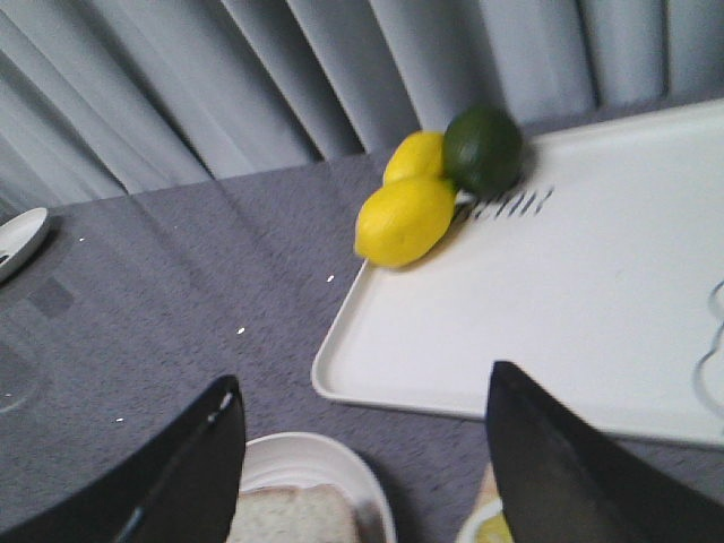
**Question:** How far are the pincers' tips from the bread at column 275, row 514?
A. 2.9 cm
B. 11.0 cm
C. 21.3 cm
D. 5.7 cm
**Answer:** C. 21.3 cm

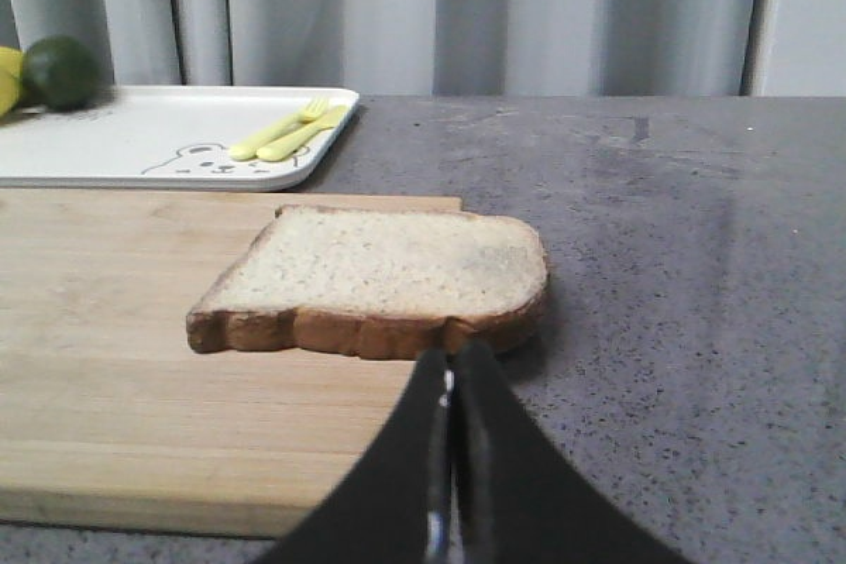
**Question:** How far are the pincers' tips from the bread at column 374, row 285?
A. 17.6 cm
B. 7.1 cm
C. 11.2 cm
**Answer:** A. 17.6 cm

